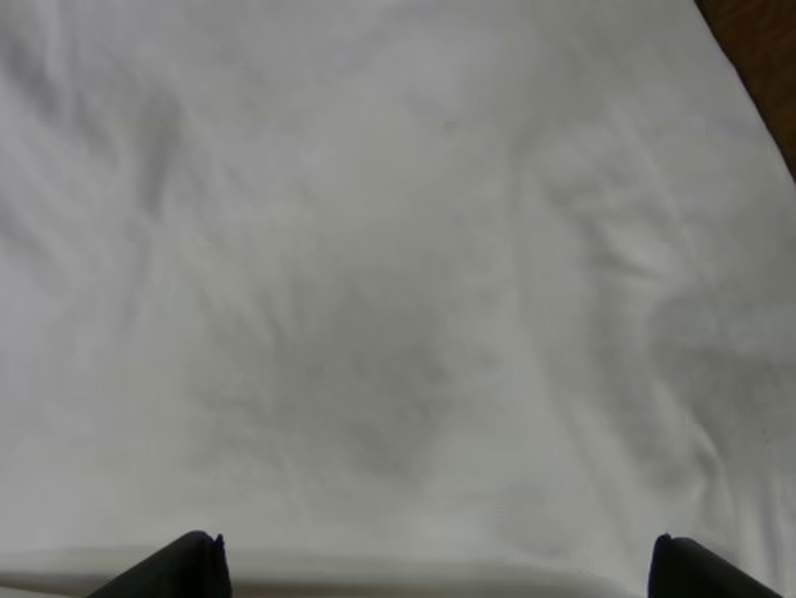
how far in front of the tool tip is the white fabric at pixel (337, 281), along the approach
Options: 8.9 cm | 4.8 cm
8.9 cm

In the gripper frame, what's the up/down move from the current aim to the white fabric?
1.5 cm up

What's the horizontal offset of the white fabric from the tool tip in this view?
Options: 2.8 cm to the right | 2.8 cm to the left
2.8 cm to the left

